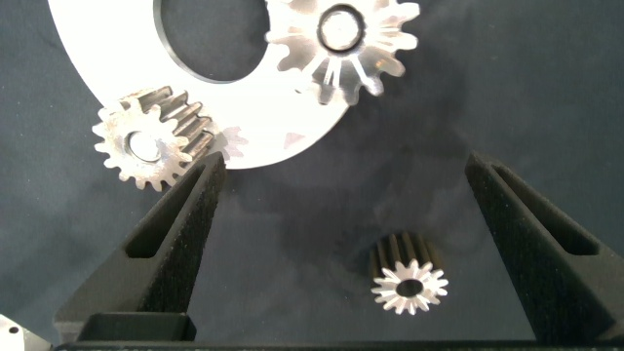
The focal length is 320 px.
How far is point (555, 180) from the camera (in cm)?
17.0
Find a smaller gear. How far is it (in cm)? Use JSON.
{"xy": [410, 287], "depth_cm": 18.3}
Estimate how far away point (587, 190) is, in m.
0.17
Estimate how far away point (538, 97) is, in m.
0.15
